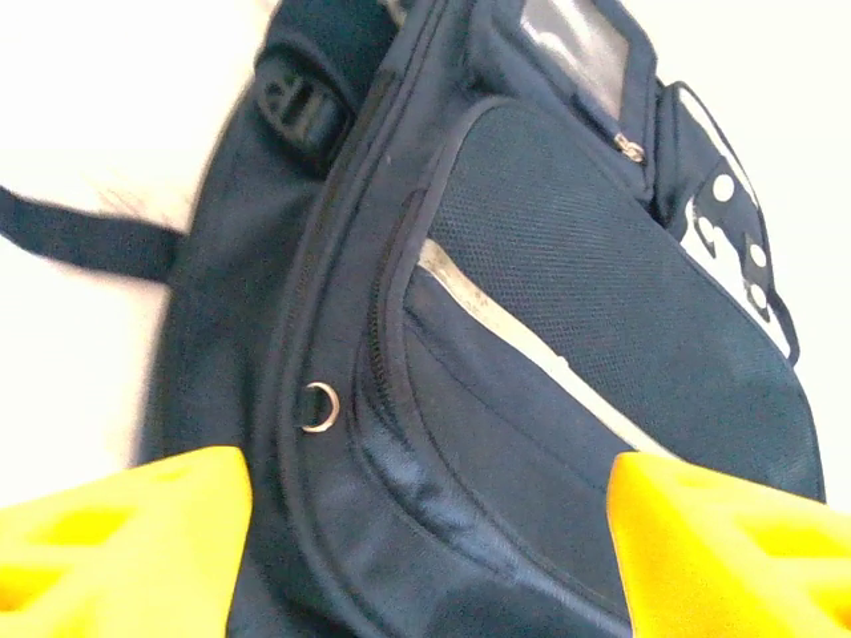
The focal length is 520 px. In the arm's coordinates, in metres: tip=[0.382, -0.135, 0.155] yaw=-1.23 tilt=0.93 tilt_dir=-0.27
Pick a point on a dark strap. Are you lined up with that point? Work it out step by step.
Dark strap: pixel (108, 245)
Spot straight below the gripper: (281, 455)
Offset right in the picture ≈ -0.046 m
Offset up in the picture ≈ 0.074 m
Picture right, in the arm's axes = (cos(yaw), sin(yaw)) = (cos(-1.23), sin(-1.23)) = (0.334, -0.942)
Picture up, in the arm's axes = (-sin(yaw), cos(yaw)) = (0.942, 0.334)
Move = offset right · picture right + offset up · picture up = -0.046 · (0.334, -0.942) + 0.074 · (0.942, 0.334) = (0.054, 0.068) m
Goal = tip + move = (0.382, -0.135) + (0.054, 0.068) = (0.436, -0.067) m
Length of the move = √(0.054² + 0.068²) = 0.087 m
Lined up (within 0.02 m)? 0.087 ≥ 0.02, so no
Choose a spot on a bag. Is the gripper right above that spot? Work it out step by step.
Bag: pixel (396, 178)
Spot straight below the gripper: (281, 455)
Offset right in the picture ≈ 0.035 m
Offset up in the picture ≈ 0.096 m
Picture right, in the arm's axes = (cos(yaw), sin(yaw)) = (cos(-1.23), sin(-1.23)) = (0.334, -0.942)
Picture up, in the arm's axes = (-sin(yaw), cos(yaw)) = (0.942, 0.334)
Move = offset right · picture right + offset up · picture up = 0.035 · (0.334, -0.942) + 0.096 · (0.942, 0.334) = (0.102, -0.001) m
Goal = tip + move = (0.382, -0.135) + (0.102, -0.001) = (0.484, -0.136) m
Length of the move = √(0.102² + (-0.001)²) = 0.102 m
Lined up (within 0.02 m)? 0.102 ≥ 0.02, so no
